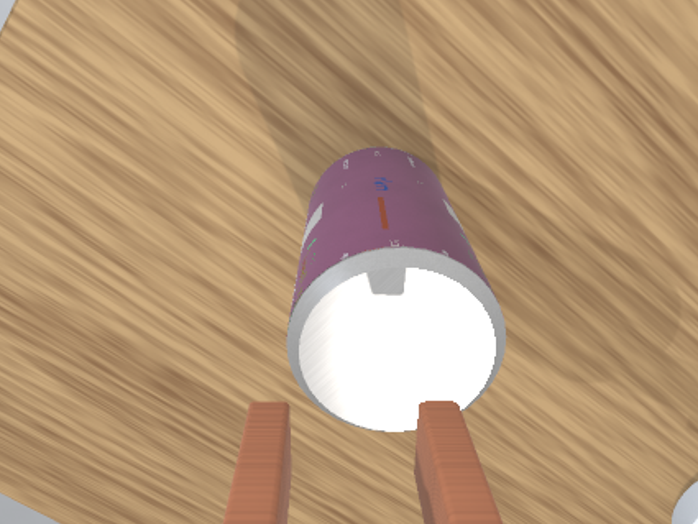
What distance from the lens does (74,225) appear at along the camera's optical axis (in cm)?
28.2

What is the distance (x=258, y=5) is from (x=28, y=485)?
0.324m

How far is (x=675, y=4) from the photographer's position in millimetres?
243

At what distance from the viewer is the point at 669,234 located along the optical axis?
28.6 centimetres

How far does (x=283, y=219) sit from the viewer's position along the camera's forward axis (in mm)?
281

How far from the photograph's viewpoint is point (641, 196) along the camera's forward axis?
0.912 ft

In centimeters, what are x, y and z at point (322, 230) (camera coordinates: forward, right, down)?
(19.5, -0.9, -1.1)

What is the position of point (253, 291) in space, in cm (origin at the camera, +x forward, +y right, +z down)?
(29.9, -5.1, 1.6)

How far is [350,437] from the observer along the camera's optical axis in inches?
13.42

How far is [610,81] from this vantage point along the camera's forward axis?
0.255 m

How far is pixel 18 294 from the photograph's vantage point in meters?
0.299
